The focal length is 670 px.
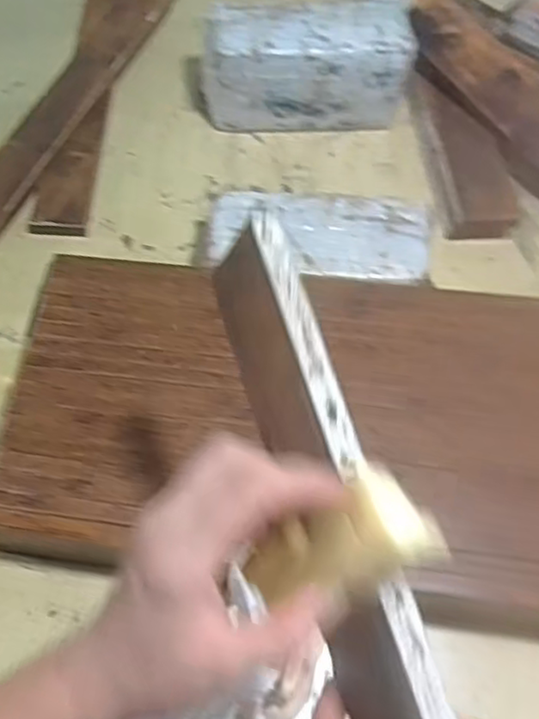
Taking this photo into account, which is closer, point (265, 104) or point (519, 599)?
point (519, 599)

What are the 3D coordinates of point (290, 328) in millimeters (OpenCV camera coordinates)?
(8, -14, 331)

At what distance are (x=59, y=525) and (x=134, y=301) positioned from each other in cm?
21.4

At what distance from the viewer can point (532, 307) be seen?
24.87 inches

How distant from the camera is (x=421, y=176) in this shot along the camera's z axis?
0.80 metres

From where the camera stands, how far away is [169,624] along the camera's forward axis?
0.26m

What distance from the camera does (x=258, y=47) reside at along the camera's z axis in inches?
29.32

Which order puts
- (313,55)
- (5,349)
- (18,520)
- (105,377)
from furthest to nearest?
(313,55) → (5,349) → (105,377) → (18,520)

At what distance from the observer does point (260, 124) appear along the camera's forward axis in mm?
812

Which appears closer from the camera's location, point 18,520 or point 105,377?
point 18,520

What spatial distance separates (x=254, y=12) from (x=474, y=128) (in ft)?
0.89

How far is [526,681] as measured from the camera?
1.710 ft

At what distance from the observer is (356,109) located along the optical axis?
0.81 metres

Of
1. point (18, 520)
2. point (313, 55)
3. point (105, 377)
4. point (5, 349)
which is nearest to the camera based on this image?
point (18, 520)

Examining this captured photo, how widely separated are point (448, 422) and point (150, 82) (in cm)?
54.5

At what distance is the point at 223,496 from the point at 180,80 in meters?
0.70

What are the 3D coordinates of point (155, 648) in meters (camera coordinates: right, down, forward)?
(-0.046, 0.116, 0.258)

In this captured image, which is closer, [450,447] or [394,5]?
[450,447]

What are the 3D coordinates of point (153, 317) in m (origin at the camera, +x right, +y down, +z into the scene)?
(-0.104, -0.035, 0.589)

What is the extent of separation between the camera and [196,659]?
0.26m

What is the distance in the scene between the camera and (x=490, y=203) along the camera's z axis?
0.74 m

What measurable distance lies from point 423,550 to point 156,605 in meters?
0.11

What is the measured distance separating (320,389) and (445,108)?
60.7cm
